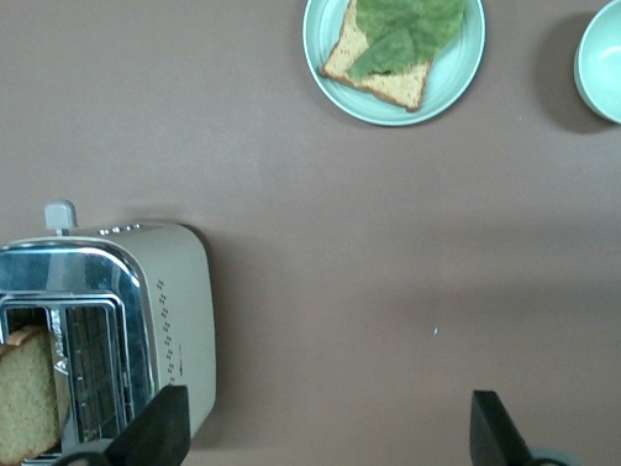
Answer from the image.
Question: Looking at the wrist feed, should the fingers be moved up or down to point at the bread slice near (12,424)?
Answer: down

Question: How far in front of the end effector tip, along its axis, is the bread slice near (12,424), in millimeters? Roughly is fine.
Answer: 216

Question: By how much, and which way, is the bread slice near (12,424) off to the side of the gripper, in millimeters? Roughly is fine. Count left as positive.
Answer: 276

